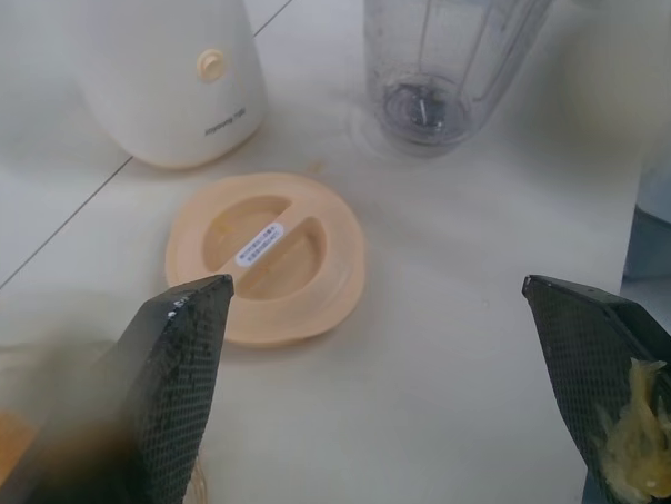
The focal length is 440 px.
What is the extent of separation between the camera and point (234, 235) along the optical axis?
0.951 ft

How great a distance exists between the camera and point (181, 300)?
73mm

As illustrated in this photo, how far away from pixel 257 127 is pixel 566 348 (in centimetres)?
31.8

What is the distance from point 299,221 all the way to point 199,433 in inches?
8.42

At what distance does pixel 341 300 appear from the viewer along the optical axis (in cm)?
26.1

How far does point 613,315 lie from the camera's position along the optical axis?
7.0 cm

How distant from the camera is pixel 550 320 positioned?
0.09m

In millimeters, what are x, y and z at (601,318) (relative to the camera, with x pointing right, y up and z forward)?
(44, -11, 71)

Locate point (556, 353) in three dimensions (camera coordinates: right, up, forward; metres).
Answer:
(0.044, -0.020, 0.086)

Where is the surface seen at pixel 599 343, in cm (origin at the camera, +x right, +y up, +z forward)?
(4.4, -1.5, 7.2)

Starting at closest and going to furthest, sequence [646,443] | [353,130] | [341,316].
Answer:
[646,443] < [341,316] < [353,130]

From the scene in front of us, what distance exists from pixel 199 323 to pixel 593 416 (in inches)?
2.75

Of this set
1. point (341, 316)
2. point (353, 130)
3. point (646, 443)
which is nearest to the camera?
point (646, 443)

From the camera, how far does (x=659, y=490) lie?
0.191 feet

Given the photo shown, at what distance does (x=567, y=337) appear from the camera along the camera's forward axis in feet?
0.27

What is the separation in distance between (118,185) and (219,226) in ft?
0.31

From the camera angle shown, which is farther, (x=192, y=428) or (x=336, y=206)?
(x=336, y=206)

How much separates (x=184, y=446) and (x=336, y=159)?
289mm

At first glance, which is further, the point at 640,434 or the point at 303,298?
the point at 303,298

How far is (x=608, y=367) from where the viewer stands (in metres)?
0.07

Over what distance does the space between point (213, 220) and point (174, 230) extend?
2.6 centimetres

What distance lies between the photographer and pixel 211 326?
0.283 feet

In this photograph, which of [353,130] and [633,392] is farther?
[353,130]
